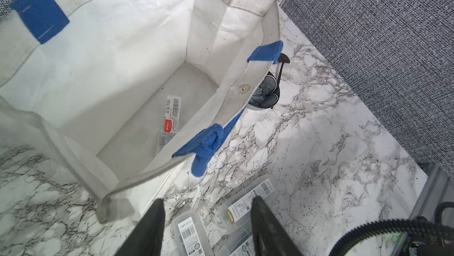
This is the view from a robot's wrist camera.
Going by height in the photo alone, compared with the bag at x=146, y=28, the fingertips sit lower.
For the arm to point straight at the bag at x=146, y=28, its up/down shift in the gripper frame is 6 centimeters up.
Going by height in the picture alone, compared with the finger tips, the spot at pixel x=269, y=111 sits higher.
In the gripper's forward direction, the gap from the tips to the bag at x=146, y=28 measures 25 centimeters.
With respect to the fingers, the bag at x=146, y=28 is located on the left.
